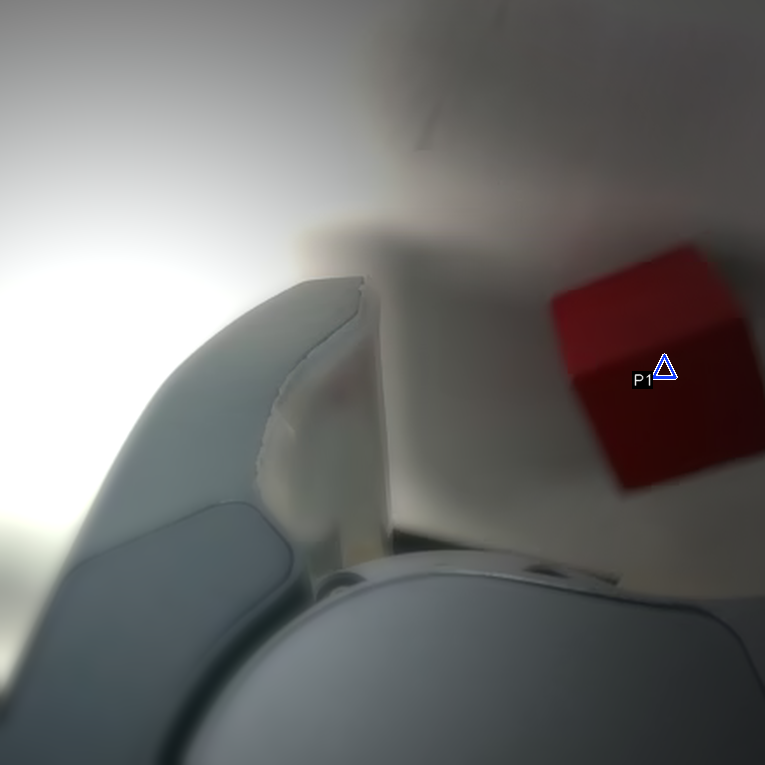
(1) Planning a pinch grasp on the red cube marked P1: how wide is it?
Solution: I'd say 3.8 cm.
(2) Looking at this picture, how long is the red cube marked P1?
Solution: close to 5.3 cm
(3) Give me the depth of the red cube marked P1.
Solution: The depth is 14.8 cm.
